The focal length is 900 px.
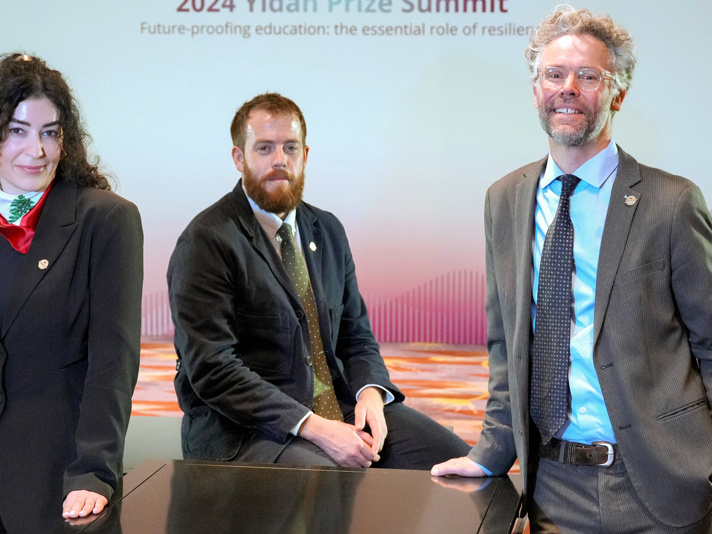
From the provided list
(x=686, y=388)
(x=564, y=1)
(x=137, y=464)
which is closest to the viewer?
(x=686, y=388)

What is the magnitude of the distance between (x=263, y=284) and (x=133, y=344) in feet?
2.53

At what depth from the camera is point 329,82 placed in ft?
23.1

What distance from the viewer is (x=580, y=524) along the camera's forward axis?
182 centimetres

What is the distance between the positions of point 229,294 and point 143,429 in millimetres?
698

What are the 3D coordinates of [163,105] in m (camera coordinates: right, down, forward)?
(-1.54, -1.29, 7.18)

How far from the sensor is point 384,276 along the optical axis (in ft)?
24.0

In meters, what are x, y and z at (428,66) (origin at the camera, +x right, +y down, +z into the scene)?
(0.56, -1.54, 6.98)

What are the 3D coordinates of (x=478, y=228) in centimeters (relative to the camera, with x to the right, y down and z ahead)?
(97, -30, 715)

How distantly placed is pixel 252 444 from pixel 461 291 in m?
4.87

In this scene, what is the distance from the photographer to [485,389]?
19.6 ft

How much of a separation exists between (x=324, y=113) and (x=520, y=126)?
5.03 ft

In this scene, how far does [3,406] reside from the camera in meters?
1.89

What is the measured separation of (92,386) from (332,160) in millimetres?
5460

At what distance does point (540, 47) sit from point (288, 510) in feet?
3.58

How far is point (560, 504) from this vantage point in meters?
1.85

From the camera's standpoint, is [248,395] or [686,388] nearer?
[686,388]

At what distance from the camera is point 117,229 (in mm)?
1952

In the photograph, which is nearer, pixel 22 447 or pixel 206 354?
pixel 22 447

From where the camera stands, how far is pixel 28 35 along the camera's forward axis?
7.11m

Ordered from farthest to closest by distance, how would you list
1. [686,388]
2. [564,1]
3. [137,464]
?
[564,1] > [137,464] > [686,388]

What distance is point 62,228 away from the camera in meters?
1.94
